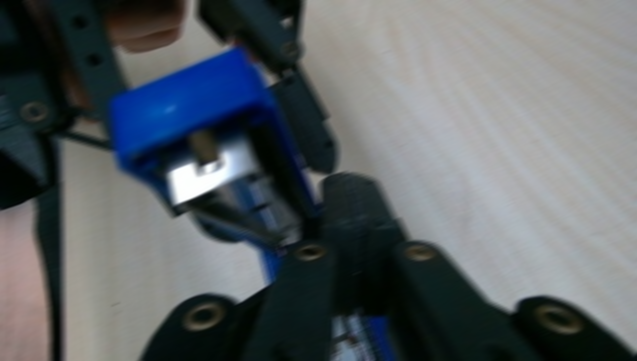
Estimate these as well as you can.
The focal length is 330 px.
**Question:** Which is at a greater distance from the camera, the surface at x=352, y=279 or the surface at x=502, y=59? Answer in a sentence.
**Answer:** From the camera's viewpoint, the farther of the surface at x=352, y=279 and the surface at x=502, y=59 is the surface at x=502, y=59.

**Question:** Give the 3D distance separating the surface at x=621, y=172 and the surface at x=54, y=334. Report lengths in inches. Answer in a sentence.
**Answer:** A straight line from the surface at x=621, y=172 to the surface at x=54, y=334 would be 12.6 inches long.

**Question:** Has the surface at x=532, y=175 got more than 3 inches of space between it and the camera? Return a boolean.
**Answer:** true

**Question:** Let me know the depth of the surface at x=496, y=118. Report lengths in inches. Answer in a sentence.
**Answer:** The range from the camera to the surface at x=496, y=118 is 7.6 inches.

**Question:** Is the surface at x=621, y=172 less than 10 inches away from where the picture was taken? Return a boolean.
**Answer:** true

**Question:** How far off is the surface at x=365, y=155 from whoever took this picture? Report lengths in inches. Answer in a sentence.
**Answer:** Seen from the camera, the surface at x=365, y=155 lies at a depth of 7.7 inches.

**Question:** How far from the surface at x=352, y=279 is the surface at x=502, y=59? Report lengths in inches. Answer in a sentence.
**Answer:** The vector from the surface at x=502, y=59 to the surface at x=352, y=279 has a length of 7.9 inches.

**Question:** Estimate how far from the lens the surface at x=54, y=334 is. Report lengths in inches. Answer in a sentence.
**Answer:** From the lens, the surface at x=54, y=334 is about 7.2 inches away.

